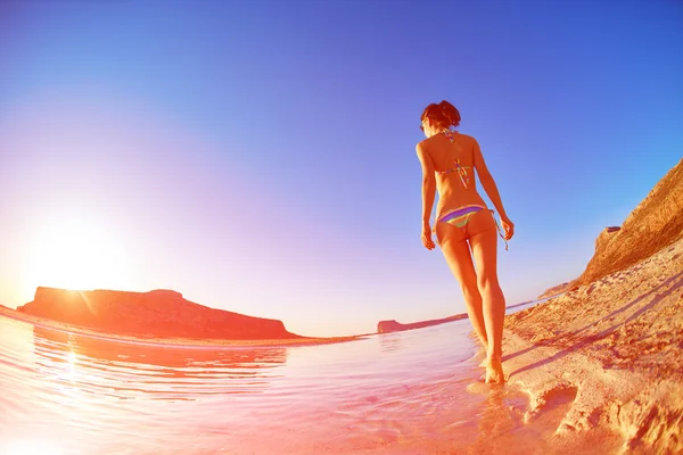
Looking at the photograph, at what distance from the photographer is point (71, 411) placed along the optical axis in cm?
210

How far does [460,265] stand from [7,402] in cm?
348

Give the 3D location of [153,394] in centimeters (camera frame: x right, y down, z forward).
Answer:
(-175, 155, 293)

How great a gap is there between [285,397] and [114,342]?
37.6 feet

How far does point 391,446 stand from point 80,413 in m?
2.06

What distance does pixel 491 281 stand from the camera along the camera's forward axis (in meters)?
2.63

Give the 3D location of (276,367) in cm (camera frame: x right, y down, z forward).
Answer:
(-123, 264, 589)

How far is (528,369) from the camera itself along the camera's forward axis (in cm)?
221

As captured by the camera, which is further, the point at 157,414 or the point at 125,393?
the point at 125,393

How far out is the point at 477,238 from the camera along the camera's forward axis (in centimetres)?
281

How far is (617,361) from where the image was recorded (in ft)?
5.01

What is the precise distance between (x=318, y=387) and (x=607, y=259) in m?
6.48

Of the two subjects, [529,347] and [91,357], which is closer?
[529,347]

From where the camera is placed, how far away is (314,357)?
8.56 m

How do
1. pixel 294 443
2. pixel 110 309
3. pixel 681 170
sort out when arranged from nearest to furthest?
pixel 294 443 < pixel 681 170 < pixel 110 309

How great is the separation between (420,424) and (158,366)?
17.0 ft

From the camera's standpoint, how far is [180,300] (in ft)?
229

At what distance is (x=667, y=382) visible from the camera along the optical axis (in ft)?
3.38

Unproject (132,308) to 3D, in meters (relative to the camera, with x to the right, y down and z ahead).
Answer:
(-36.27, 14.13, 54.56)

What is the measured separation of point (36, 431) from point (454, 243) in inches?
122

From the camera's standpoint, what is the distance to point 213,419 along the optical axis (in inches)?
81.3

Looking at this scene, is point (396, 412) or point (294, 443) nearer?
point (294, 443)

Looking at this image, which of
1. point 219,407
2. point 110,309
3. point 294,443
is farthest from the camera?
point 110,309
